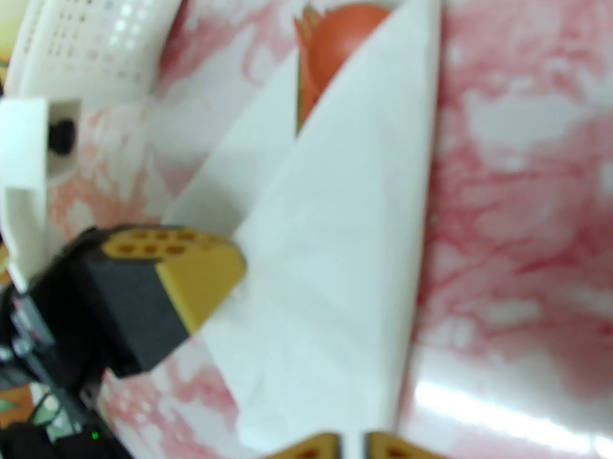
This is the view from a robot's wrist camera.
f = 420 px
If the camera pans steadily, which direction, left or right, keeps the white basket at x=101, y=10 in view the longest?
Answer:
left
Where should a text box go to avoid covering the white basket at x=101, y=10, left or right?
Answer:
right
